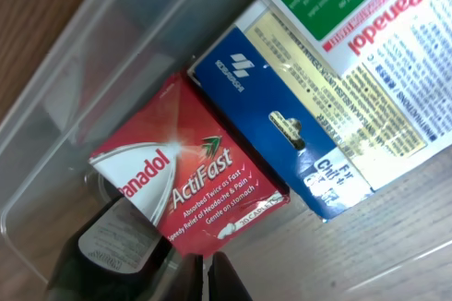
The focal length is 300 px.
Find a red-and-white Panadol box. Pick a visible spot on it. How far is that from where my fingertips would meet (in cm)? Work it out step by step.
Where the fingertips would meet: at (195, 266), depth ≈ 9.5 cm
Red-and-white Panadol box: at (174, 163), depth ≈ 14.6 cm
Forward = object depth − fingertip depth = 14.6 − 9.5 = 5.1 cm
Right of the fingertips ≈ -1.1 cm
Down from the fingertips ≈ -3.2 cm
Distance = √(forward² + right² + down²) = √(5.1² + (-1.1)² + (-3.2)²) = 6.1 cm
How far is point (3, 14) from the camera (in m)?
0.187
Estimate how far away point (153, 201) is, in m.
0.154
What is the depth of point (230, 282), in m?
0.072
